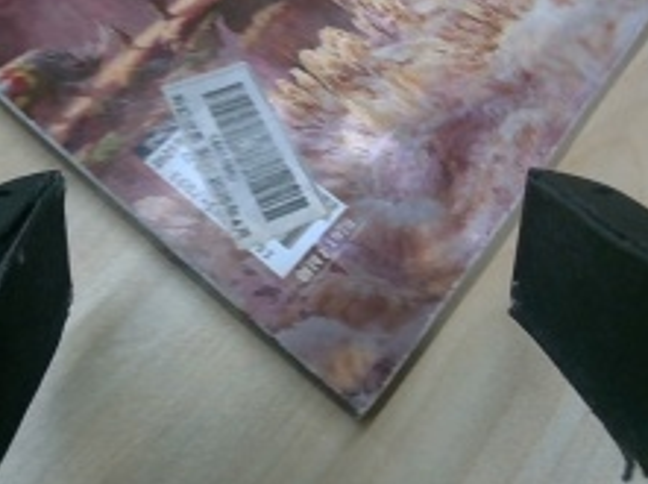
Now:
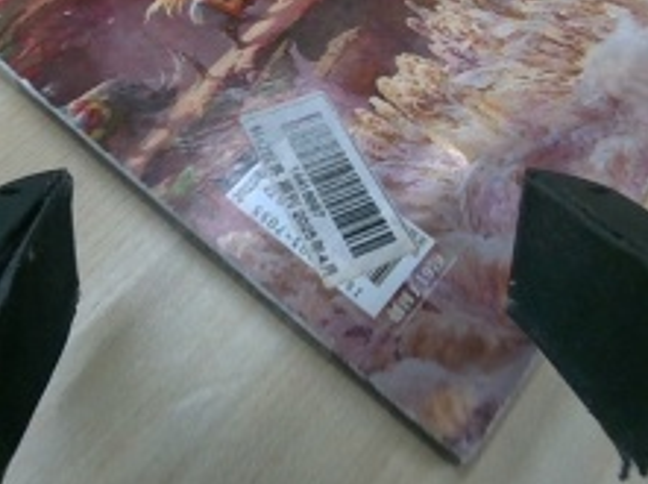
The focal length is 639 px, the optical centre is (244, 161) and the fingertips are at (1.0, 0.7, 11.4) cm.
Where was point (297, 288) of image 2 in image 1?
[210, 251]
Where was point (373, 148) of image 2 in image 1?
[292, 117]
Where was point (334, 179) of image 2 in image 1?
[251, 147]
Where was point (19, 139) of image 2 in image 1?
out of view
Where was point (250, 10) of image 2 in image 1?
out of view
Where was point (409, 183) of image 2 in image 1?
[324, 151]
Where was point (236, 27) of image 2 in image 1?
[163, 0]
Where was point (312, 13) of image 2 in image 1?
out of view
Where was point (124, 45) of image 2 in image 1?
[52, 15]
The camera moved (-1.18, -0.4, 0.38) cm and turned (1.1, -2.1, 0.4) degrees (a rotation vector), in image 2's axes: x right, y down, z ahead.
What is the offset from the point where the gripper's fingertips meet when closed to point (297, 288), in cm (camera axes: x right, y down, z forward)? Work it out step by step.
Same point in image 1: (210, 251)
Lens distortion: small
Without the rotation = (210, 251) rotated by (-1.1, 2.1, -0.4) degrees = (234, 264)
Parallax in x = 234 - 297 = -63 px
Pixels from centre = 234 - 244 = -10 px
Depth = (focal length * move right - pixels from centre * move ahead) / parallax = (639 * (-1.18) - (-10) * 0.38) / (-63) = (-754.02 - (-3.8)) / (-63) = -750.22 / (-63) = 11.9 cm
Right of the camera = (x - centre x) * depth / focal length = (297 - 244) * 11.9 / 639 = 1.0 cm
Down from the camera = (y - centre y) * depth / focal length = (288 - 161) * 11.9 / 639 = 2.4 cm
Offset = (right, down, depth) - fingertips = (1.0, 2.4, 11.9) - (1.0, 0.7, 11.4) = (0.0, 1.7, 0.5) cm
Would closing now pinch that exact spot? maybe
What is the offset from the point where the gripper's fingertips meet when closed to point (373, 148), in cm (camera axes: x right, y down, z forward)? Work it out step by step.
Same point in image 1: (292, 117)
Lens distortion: small
Without the rotation = (292, 117) rotated by (-1.1, 2.1, -0.4) degrees = (315, 129)
Parallax in x = 315 - 373 = -58 px
Pixels from centre = 315 - 244 = 71 px
Depth = (focal length * move right - pixels from centre * move ahead) / parallax = (639 * (-1.18) - 71 * 0.38) / (-58) = (-754.02 - 26.98) / (-58) = -781 / (-58) = 13.5 cm
Right of the camera = (x - centre x) * depth / focal length = (373 - 244) * 13.5 / 639 = 2.7 cm
Down from the camera = (y - centre y) * depth / focal length = (148 - 161) * 13.5 / 639 = -0.3 cm
Offset = (right, down, depth) - fingertips = (2.7, -0.3, 13.5) - (1.0, 0.7, 11.4) = (1.7, -1.0, 2.1) cm
Would closing now pinch that exact spot? no
